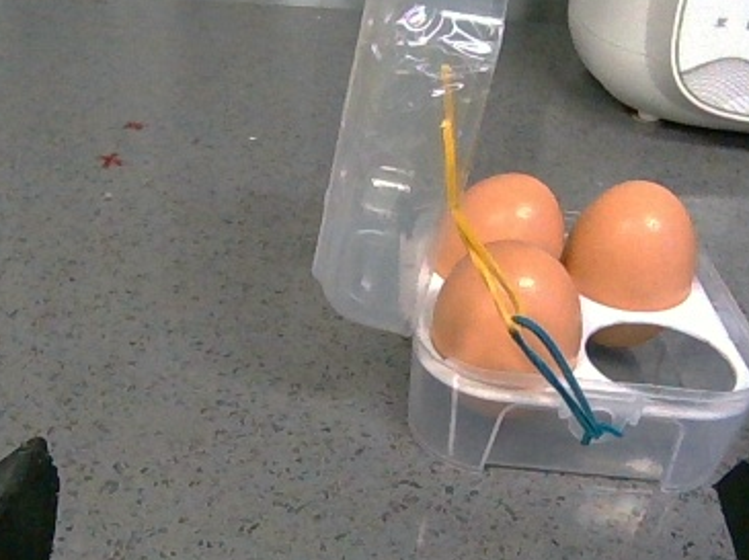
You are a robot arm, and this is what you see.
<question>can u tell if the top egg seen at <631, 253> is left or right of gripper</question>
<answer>Confirmed: right.</answer>
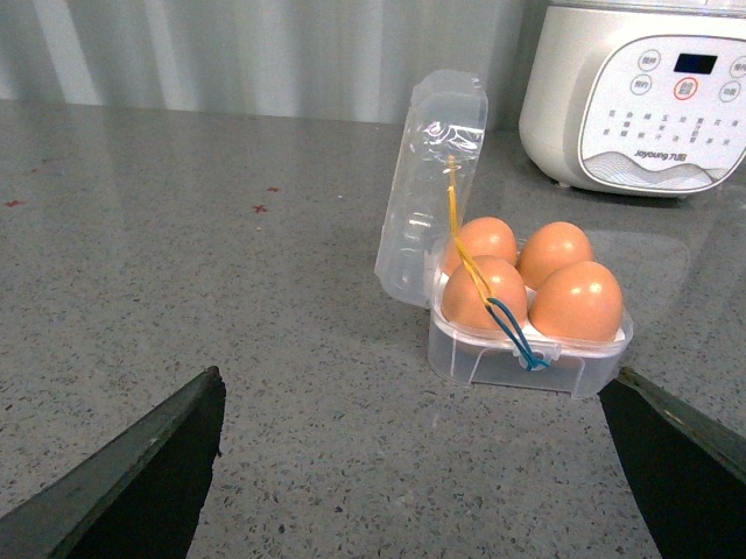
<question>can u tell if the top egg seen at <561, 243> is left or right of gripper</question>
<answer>Confirmed: right.</answer>
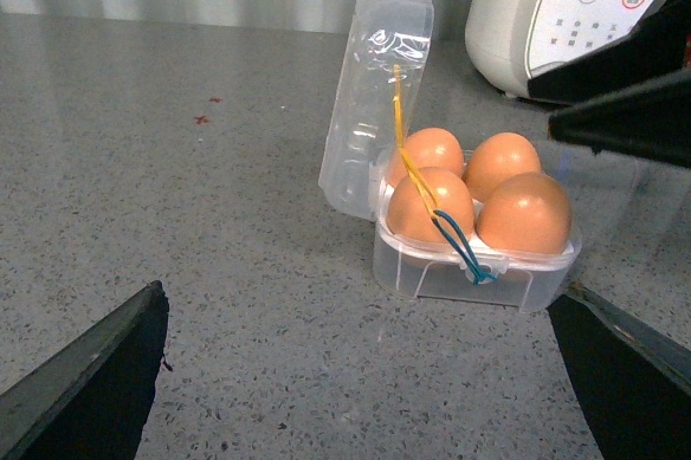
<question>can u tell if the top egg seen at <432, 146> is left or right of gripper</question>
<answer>Confirmed: right.</answer>
